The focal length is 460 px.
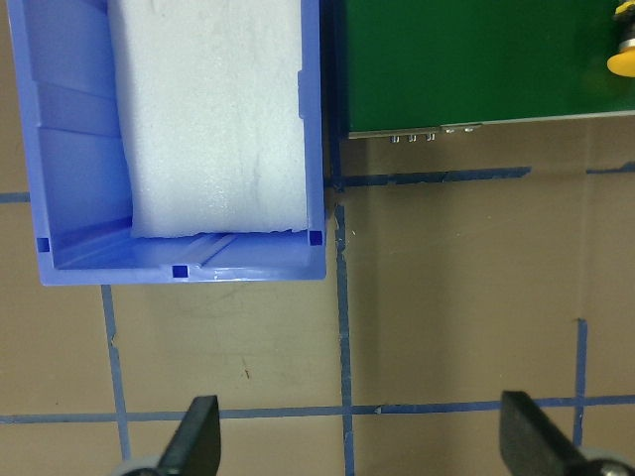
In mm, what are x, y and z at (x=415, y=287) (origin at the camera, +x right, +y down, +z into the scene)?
(95, 47, 459)

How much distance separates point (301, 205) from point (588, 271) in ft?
0.95

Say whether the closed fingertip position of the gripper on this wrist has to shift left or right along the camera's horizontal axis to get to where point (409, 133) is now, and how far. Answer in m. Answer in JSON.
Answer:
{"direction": "right", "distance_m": 0.058}

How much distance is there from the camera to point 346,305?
0.46 metres

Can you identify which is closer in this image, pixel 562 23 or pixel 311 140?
pixel 311 140

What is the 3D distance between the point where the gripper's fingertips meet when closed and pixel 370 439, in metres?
0.36

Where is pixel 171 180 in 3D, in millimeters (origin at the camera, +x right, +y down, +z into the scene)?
(-134, -53, 413)

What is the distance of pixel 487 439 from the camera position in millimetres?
484

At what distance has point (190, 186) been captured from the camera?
1.357 feet

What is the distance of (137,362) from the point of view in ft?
1.57

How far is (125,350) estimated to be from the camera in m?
0.48

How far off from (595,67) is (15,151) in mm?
518

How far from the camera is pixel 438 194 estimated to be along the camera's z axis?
44.3cm

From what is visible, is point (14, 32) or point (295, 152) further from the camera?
point (295, 152)

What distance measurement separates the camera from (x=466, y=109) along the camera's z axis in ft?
1.17

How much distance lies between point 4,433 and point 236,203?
371mm

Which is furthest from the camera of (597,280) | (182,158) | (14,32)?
(597,280)

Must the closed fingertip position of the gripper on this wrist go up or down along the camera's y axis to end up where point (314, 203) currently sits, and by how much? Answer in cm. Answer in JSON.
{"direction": "up", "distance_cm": 8.2}

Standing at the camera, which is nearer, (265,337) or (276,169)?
(276,169)

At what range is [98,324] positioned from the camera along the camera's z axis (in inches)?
18.62

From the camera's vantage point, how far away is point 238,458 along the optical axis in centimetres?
49.4

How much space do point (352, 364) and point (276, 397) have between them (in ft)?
0.29

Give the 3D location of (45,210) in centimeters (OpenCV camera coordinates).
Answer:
(-18.9, -2.0, 31.5)

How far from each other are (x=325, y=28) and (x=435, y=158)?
0.15m

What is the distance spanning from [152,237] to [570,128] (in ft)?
1.32

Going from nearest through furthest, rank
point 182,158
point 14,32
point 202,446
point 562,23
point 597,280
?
point 202,446, point 14,32, point 562,23, point 182,158, point 597,280

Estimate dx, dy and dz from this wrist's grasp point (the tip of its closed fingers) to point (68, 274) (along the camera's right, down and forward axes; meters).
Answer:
(-0.188, -0.033, 0.161)
